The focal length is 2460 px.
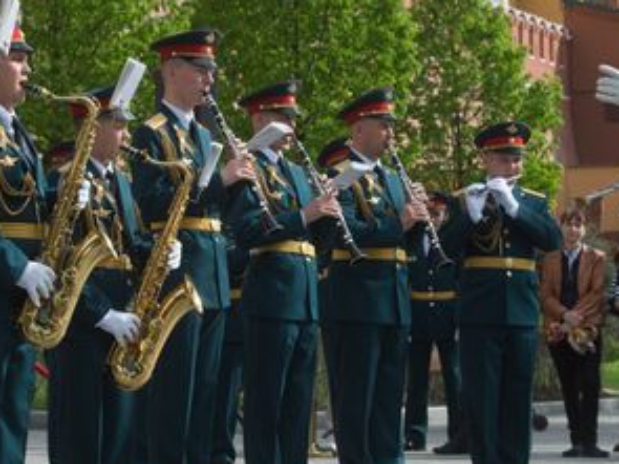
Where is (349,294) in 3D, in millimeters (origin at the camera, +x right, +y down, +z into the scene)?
(212, 336, 13117)

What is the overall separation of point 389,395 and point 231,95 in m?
19.6

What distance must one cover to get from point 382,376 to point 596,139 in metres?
52.7

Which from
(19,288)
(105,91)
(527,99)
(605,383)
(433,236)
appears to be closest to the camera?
(19,288)

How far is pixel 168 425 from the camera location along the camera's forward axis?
11.3 meters

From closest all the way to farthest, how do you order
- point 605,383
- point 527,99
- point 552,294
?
point 552,294 → point 605,383 → point 527,99

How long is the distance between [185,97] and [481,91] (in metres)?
30.8

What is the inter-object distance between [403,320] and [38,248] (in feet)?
12.1

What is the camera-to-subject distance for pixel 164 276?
441 inches

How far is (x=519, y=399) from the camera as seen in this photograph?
13.8m

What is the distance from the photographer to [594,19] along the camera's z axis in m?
64.7

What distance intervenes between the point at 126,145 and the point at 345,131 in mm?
22807

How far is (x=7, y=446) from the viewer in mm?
9592

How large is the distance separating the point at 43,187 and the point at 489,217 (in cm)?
451

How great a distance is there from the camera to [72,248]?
10.1m

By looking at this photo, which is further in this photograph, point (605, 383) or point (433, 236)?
point (605, 383)

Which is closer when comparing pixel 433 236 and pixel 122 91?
pixel 122 91

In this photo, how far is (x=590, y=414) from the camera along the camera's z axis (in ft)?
61.3

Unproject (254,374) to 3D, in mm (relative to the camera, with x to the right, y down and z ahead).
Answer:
(-277, 724, 12475)

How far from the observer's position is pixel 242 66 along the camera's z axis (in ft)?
107

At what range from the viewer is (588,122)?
215 ft

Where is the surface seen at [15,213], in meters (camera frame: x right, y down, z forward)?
(-1.18, -0.08, 9.88)
